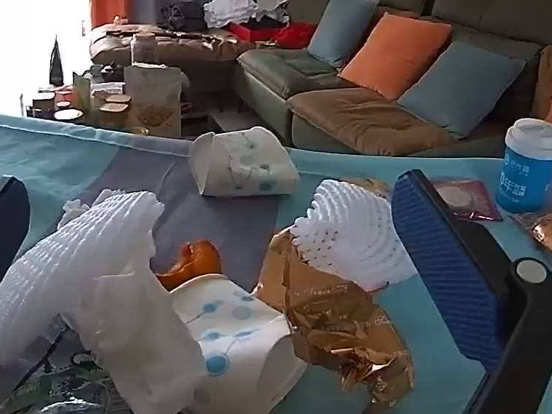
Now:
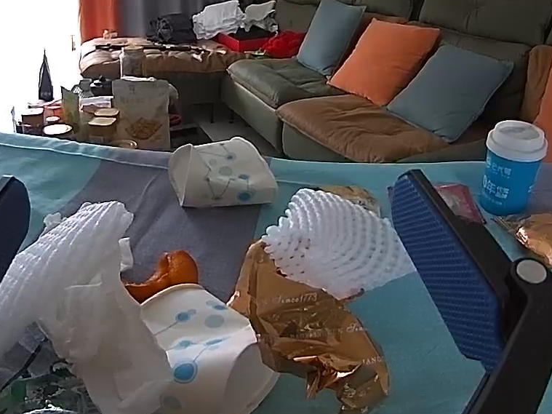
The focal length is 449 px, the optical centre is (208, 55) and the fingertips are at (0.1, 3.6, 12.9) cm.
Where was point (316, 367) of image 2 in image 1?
[352, 360]
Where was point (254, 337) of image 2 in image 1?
[287, 329]
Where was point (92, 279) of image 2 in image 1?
[123, 268]
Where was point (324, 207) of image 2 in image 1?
[349, 198]
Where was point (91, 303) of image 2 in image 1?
[122, 293]
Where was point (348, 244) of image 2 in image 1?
[374, 236]
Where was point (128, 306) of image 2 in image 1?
[158, 296]
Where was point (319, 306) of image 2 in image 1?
[349, 298]
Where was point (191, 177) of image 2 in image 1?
[213, 166]
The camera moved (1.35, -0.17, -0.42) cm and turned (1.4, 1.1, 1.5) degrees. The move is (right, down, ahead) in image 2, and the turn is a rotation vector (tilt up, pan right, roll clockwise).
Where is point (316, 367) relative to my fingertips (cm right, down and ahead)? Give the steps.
In image 1: (352, 360)
Lens distortion: too large to triangulate
Depth by eye: about 13.7 cm
Right of the camera: about 4.1 cm
Down from the camera: about 11.9 cm
From the fingertips = (right, down, depth) - fingertips = (4.1, 11.9, 13.7) - (0.1, 3.6, 12.9) = (4.0, 8.3, 0.8) cm
Would the fingertips close on that exact spot? no
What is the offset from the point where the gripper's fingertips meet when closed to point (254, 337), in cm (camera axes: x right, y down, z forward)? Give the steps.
In image 1: (287, 329)
Lens distortion: too large to triangulate
Depth by eye: about 17.3 cm
Right of the camera: about 2.1 cm
Down from the camera: about 12.8 cm
From the fingertips = (right, down, depth) - fingertips = (2.1, 12.8, 17.3) - (0.1, 3.6, 12.9) = (2.0, 9.2, 4.4) cm
Would the fingertips close on that exact spot? no
